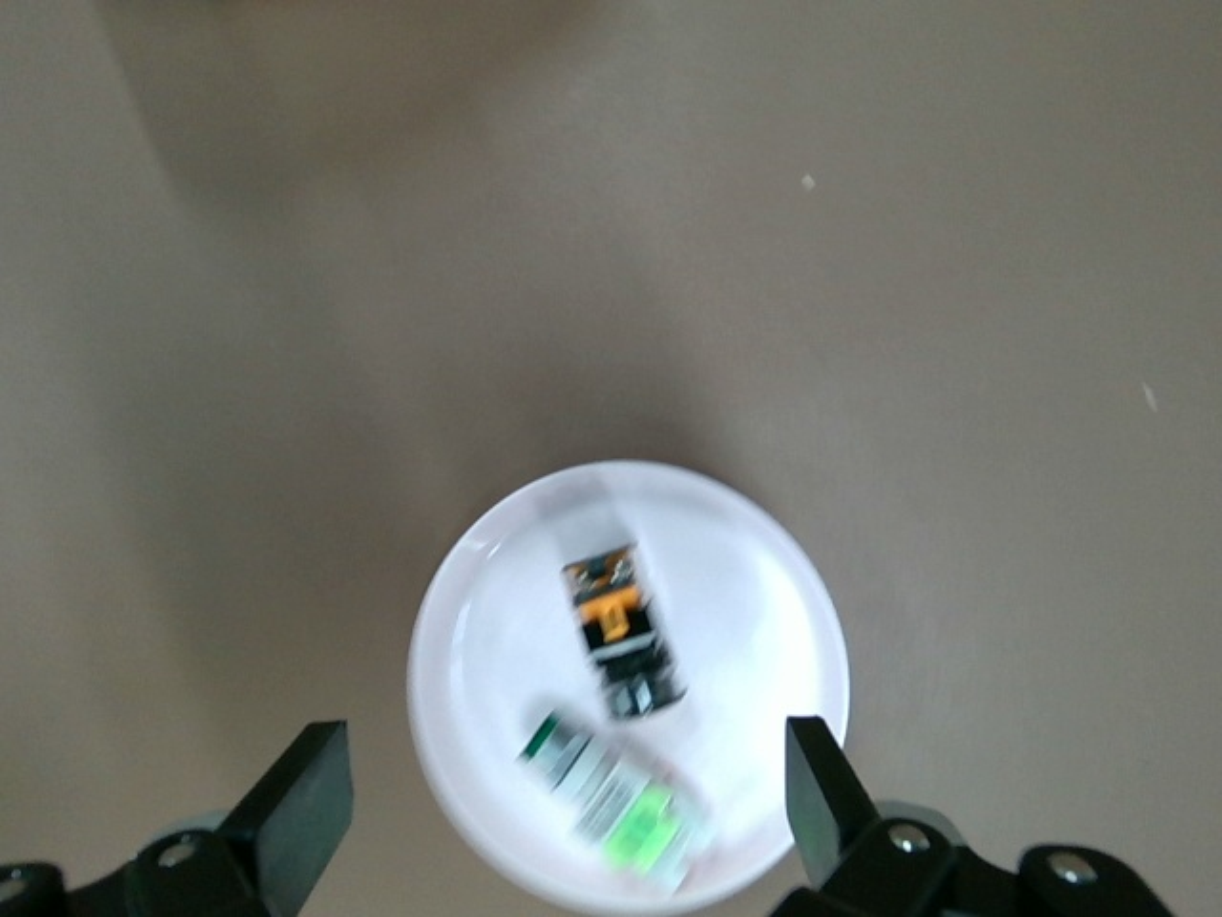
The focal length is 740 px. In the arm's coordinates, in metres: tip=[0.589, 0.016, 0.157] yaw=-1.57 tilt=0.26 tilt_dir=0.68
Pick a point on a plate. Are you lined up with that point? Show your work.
Plate: at (764, 572)
Going straight down, the gripper lands at: (638, 641)
Gap right in the image ≈ 0.050 m
Gap up in the image ≈ 0.025 m
Image right, in the arm's axes = (cos(yaw), sin(yaw)) = (cos(-1.57), sin(-1.57)) = (0.001, -1.000)
Image up, in the arm's axes = (-sin(yaw), cos(yaw)) = (1.000, 0.001)
Move = gap right * image right + gap up * image up = 0.050 * (0.001, -1.000) + 0.025 * (1.000, 0.001) = (0.025, -0.050) m
Goal = tip + move = (0.589, 0.016) + (0.025, -0.050) = (0.614, -0.034) m
Distance to move = sqrt(0.025^2 + (-0.050)^2) = 0.056 m
Lined up (within 0.02 m)? 0.056 >= 0.02, so no
